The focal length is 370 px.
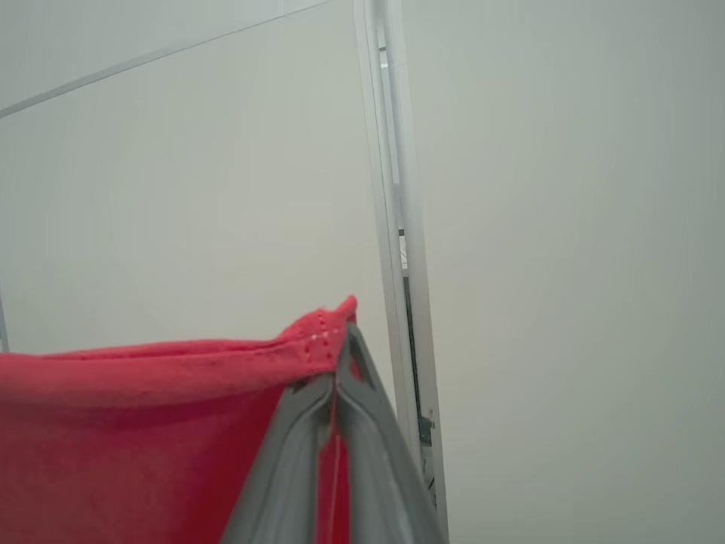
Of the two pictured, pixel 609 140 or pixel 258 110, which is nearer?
pixel 609 140

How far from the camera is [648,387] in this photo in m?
0.582

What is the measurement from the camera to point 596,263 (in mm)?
600

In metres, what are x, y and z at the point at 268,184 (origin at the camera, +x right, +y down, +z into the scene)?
(-0.178, -0.162, 0.701)

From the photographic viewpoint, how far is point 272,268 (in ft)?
2.329

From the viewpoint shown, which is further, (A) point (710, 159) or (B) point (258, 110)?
(B) point (258, 110)

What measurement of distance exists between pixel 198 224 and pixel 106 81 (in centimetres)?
38.2

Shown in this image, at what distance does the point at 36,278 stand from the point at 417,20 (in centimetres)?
101.1

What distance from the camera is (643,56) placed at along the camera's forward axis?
22.86 inches

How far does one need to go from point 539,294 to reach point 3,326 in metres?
1.257

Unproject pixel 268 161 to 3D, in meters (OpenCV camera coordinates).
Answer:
(-0.177, -0.204, 0.698)

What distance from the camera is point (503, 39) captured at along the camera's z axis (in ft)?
2.055

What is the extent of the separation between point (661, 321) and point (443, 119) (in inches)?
17.99

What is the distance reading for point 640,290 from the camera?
58.7cm

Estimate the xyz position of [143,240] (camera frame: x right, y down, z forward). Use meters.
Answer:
(-0.474, -0.068, 0.773)

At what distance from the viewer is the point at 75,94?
0.793 metres

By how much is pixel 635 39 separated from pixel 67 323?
1.223 metres

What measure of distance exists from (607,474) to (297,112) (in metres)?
0.794

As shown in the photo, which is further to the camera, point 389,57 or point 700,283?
point 389,57

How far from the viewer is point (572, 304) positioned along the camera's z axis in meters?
0.608

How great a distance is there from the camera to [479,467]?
0.638 meters
